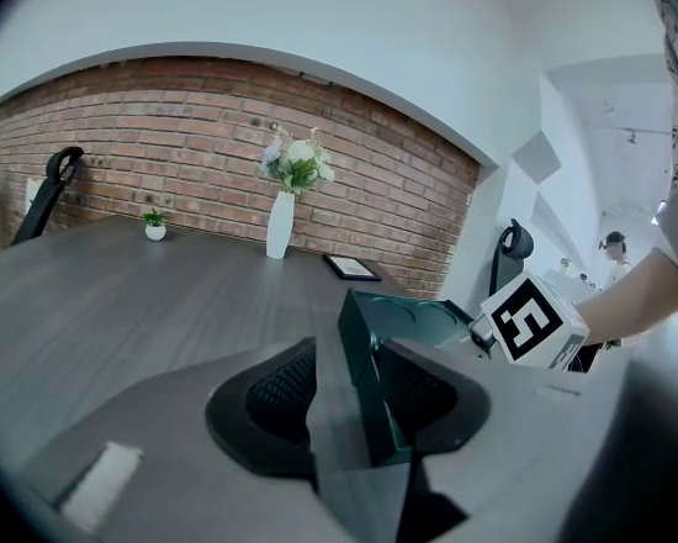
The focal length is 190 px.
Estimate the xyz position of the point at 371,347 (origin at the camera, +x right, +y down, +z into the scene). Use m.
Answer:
(0.038, 0.092, 0.215)

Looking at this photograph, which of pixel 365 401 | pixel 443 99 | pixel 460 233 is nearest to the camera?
pixel 365 401

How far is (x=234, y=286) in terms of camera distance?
14.72 inches

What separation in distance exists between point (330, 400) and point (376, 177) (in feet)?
2.519

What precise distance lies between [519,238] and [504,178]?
1.104 ft

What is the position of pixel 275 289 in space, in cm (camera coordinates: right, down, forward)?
(-14.6, 4.2, 41.8)

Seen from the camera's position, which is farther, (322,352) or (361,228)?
(361,228)

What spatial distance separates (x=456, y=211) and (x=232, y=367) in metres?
1.120

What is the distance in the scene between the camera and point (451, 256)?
98.2cm

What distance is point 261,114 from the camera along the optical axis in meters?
0.517

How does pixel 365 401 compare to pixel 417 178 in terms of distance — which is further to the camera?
pixel 417 178

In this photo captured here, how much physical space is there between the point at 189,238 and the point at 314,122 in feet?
2.020

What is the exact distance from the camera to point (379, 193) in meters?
0.742

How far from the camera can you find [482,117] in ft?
1.837

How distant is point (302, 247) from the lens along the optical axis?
756mm

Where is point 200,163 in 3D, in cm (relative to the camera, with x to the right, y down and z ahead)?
(-52.2, -38.8, 53.4)

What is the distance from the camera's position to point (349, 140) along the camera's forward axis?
62.6 cm

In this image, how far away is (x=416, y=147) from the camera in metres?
0.692

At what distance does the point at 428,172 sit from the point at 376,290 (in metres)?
0.641

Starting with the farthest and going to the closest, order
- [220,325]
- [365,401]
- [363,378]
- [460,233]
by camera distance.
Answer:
1. [460,233]
2. [220,325]
3. [363,378]
4. [365,401]

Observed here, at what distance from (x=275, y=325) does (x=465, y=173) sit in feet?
3.660

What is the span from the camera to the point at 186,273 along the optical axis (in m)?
0.354
